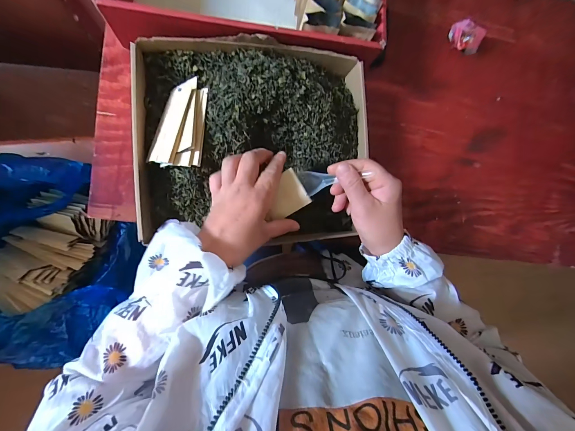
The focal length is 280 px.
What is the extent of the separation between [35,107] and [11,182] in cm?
79.2

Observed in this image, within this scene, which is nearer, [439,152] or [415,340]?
[415,340]

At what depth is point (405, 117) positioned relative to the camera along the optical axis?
0.535m

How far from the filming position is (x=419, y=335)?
0.249m

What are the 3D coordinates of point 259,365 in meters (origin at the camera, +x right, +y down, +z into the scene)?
(-0.023, 0.121, 0.223)

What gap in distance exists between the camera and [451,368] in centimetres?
21.9

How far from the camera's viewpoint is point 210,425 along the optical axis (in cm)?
18.9

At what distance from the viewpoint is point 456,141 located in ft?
1.752

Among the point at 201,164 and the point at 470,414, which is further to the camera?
the point at 201,164

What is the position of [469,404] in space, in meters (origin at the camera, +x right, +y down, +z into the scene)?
(0.129, 0.134, 0.195)

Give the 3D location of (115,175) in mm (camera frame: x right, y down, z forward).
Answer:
(-263, -62, 423)

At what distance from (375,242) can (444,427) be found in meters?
0.179

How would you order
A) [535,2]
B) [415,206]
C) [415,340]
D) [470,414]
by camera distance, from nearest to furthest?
[470,414]
[415,340]
[415,206]
[535,2]

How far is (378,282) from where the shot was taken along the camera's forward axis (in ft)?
1.175

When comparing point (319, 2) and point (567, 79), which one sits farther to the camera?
point (567, 79)

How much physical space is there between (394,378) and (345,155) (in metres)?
0.306

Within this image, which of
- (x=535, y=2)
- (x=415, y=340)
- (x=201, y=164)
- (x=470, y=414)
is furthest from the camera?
(x=535, y=2)

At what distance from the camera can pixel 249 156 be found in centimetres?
32.4

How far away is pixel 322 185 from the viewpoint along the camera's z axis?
36.1cm

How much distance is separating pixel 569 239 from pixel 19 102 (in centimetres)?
158.3

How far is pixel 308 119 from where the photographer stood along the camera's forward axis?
392 millimetres

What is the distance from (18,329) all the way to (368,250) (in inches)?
21.60

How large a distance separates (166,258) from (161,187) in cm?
13.2
